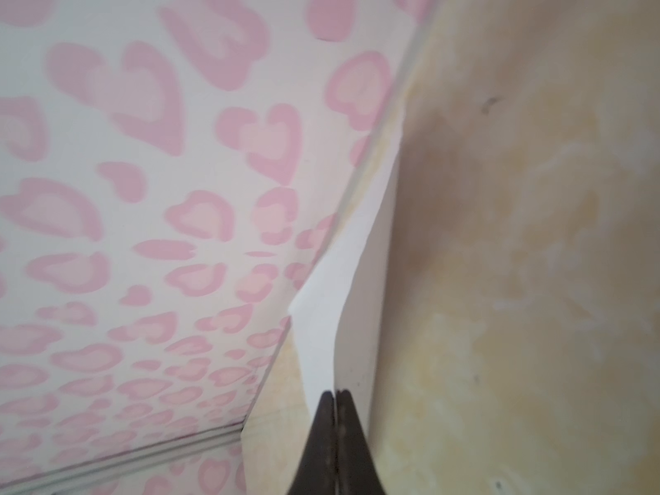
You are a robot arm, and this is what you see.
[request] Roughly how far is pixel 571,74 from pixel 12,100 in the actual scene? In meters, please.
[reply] 0.308 meters
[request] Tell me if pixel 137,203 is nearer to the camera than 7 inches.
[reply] nope
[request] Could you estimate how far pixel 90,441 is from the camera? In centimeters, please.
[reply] 52.3 centimeters
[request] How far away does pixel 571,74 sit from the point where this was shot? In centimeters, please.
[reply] 11.7 centimeters
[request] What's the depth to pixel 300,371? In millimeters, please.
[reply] 353 millimeters
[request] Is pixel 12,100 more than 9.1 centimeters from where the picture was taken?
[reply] yep
